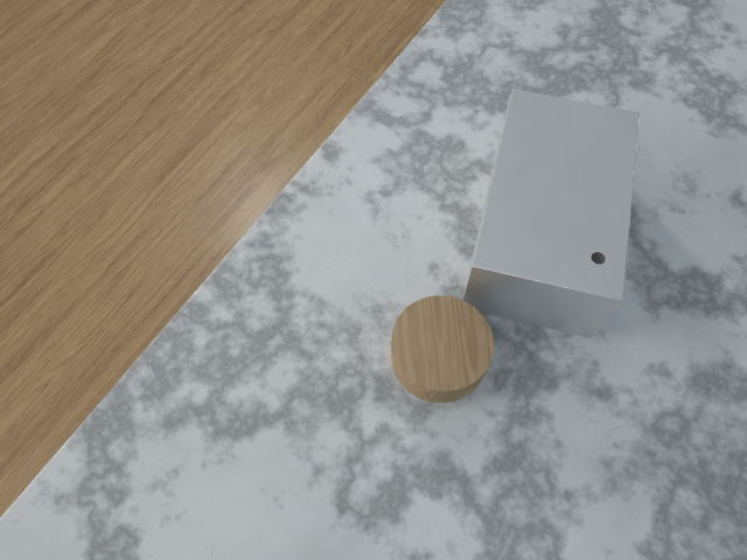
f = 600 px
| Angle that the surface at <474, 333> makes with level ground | 0° |
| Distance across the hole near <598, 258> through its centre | 0.7 cm |
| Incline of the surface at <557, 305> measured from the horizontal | 90° |
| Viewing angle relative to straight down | 28° |
